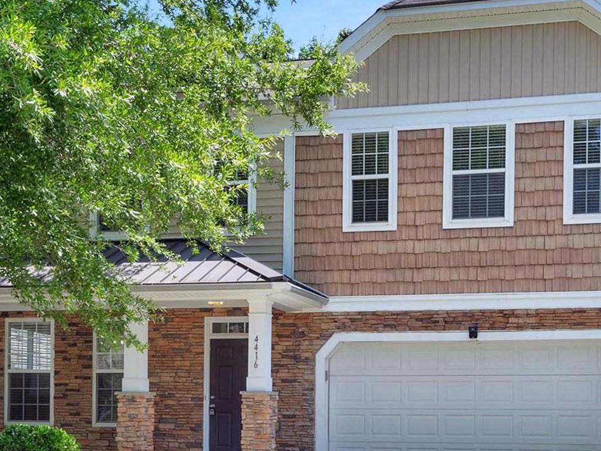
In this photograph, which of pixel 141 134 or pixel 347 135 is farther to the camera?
pixel 347 135

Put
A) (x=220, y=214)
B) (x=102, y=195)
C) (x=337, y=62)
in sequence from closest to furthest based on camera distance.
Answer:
(x=102, y=195) → (x=220, y=214) → (x=337, y=62)

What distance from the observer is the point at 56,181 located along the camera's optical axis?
9082 mm

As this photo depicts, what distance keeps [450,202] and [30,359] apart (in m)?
7.20

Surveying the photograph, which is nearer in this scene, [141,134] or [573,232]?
[141,134]

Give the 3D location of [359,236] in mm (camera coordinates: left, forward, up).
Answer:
(-876, 14913, -173)

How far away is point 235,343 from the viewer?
1538 cm

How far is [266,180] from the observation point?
50.4 ft

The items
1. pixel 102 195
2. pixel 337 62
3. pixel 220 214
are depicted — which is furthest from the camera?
pixel 337 62

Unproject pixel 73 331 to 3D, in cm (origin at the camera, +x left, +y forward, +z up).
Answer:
(364, 1597, -171)

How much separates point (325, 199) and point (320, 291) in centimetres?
140

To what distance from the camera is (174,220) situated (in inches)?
579

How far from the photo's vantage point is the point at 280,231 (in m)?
15.3

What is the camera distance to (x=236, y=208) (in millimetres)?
12567

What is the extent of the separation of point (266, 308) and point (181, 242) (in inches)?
115

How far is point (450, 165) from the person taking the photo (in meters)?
14.7

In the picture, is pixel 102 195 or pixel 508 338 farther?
pixel 508 338

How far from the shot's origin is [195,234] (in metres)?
11.8

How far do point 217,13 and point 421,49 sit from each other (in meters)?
3.32

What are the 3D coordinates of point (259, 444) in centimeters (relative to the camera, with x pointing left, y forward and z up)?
(55, 1313, -292)

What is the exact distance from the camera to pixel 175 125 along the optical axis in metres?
10.7

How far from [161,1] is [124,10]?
0.62m

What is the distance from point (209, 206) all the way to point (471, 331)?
5216 millimetres
